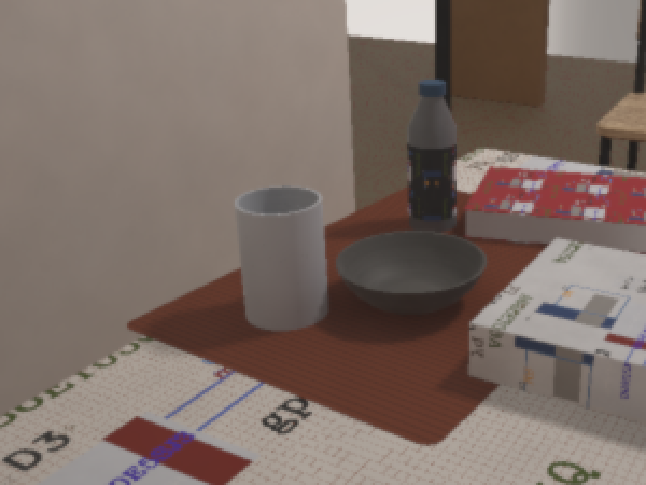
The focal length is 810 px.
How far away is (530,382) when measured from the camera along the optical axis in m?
0.62

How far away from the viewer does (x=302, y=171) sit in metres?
1.31

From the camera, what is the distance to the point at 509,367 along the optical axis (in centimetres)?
62.6

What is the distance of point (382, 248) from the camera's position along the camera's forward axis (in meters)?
0.83

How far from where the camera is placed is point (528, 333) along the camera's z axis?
612 mm

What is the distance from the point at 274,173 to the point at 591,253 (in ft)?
2.04

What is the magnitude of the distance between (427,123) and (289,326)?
0.29m

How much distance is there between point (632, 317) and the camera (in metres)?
0.62

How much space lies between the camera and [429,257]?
826 mm

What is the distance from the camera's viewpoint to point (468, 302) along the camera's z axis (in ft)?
2.53

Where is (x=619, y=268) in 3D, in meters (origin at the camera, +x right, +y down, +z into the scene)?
(0.268, 0.024, 0.707)

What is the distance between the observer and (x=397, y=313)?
74.8 cm

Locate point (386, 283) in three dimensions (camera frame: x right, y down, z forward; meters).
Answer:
(0.063, 0.041, 0.812)

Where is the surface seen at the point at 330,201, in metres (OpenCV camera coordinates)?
(0.014, -0.069, 1.392)
